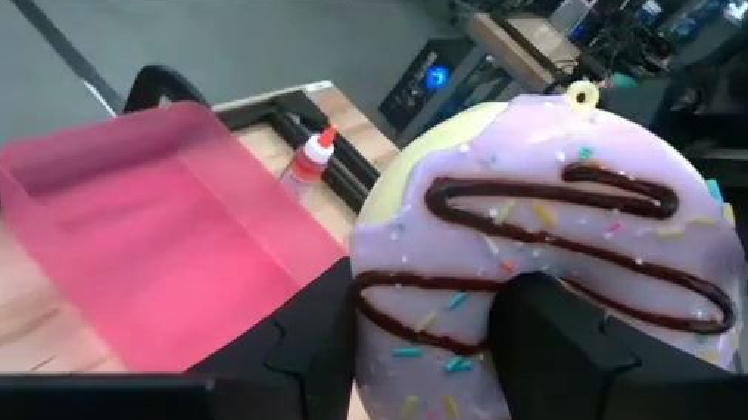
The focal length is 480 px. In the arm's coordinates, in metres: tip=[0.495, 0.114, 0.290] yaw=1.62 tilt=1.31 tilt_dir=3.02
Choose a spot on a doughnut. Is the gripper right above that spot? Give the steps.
Doughnut: at (555, 255)
Going straight down, the gripper lands at: (425, 276)
Error right in the picture ≈ 0.008 m
Error up in the picture ≈ -0.012 m, ignoring height (the point only appears above the landing spot because of the viewpoint)
Picture right, in the arm's axes = (cos(yaw), sin(yaw)) = (cos(1.62), sin(1.62)) = (-0.049, 0.999)
Picture up, in the arm's axes = (-sin(yaw), cos(yaw)) = (-0.999, -0.049)
Move = error right × picture right + error up × picture up = 0.008 × (-0.049, 0.999) + (-0.012) × (-0.999, -0.049) = (0.012, 0.009) m
New position = tip + move = (0.495, 0.114) + (0.012, 0.009) = (0.507, 0.123) m
Length of the move = √(0.012² + 0.009²) = 0.015 m
Lined up (within 0.02 m)? 0.015 < 0.02, so yes
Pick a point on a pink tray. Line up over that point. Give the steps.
Pink tray: at (158, 248)
Going straight down, the gripper lands at: (425, 276)
Error right in the picture ≈ -0.062 m
Error up in the picture ≈ 0.221 m
Picture right, in the arm's axes = (cos(yaw), sin(yaw)) = (cos(1.62), sin(1.62)) = (-0.049, 0.999)
Picture up, in the arm's axes = (-sin(yaw), cos(yaw)) = (-0.999, -0.049)
Move = error right × picture right + error up × picture up = -0.062 × (-0.049, 0.999) + 0.221 × (-0.999, -0.049) = (-0.218, -0.073) m
New position = tip + move = (0.495, 0.114) + (-0.218, -0.073) = (0.277, 0.041) m
Length of the move = √((-0.218)² + (-0.073)²) = 0.230 m
Lined up before the move (within 0.02 m)? 0.230 ≥ 0.02, so no
